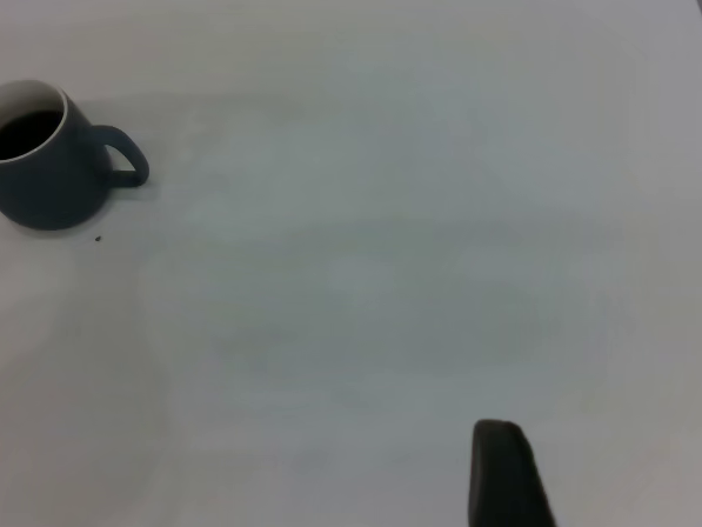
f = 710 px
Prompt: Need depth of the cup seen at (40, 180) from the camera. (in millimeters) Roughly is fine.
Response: 491 millimetres

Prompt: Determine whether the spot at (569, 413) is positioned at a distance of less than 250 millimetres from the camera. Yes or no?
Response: No

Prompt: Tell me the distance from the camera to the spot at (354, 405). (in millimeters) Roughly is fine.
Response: 476 millimetres

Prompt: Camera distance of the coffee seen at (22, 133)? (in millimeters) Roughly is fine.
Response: 541 millimetres

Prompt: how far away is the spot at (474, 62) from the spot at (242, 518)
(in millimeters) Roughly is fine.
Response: 408 millimetres

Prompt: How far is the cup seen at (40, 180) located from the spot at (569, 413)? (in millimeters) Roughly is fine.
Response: 387 millimetres

